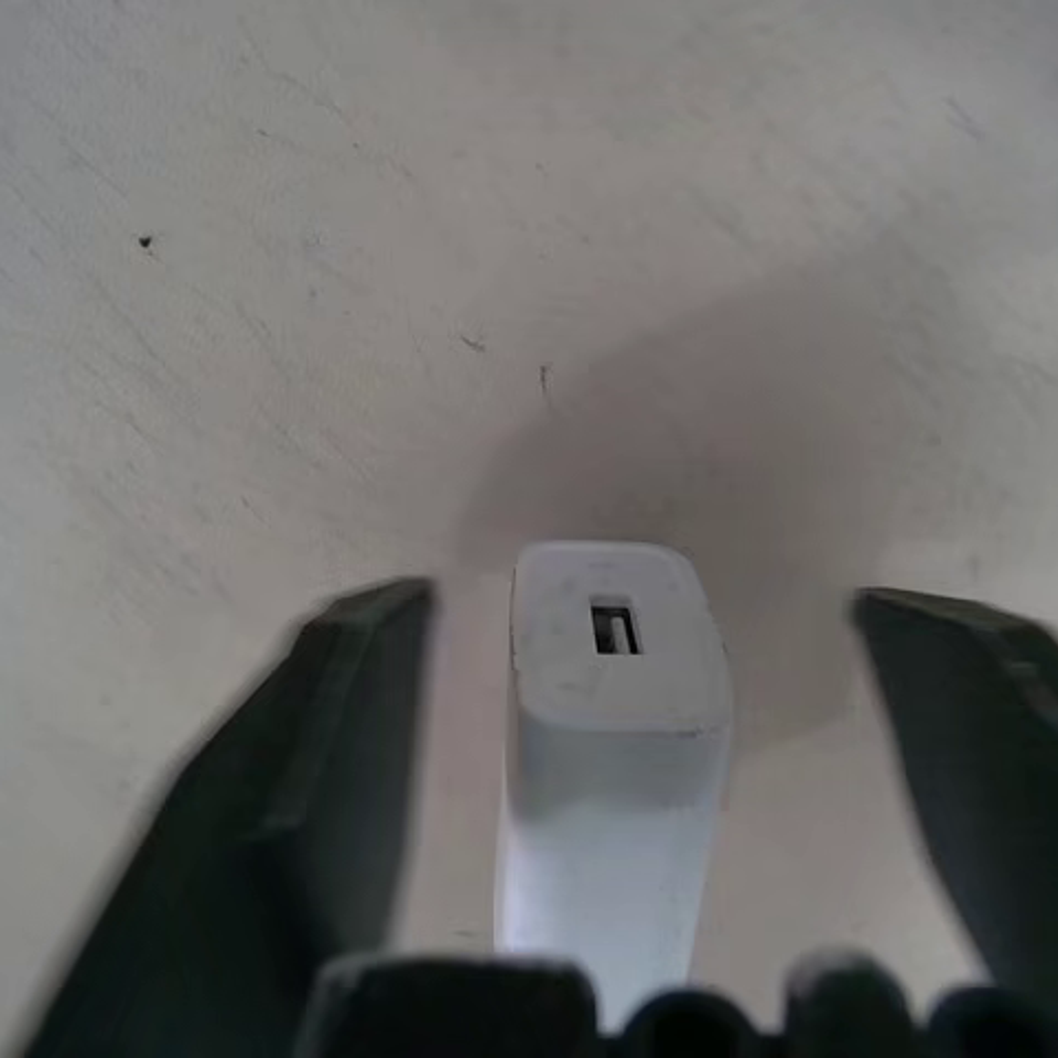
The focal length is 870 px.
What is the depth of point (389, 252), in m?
0.101
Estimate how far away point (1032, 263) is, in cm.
10.1
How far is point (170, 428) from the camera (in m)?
0.111
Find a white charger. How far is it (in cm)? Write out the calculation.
Position in the image: (611, 728)
Opposite edges: (506, 778), (724, 789)
Apparent size = √((724 - 506)² + (789 - 778)²) = 218 px
Real size ≈ 2.2 cm
Depth = focal length × real size / apparent size = 870 × 2.2 / 218 = 8.8 cm
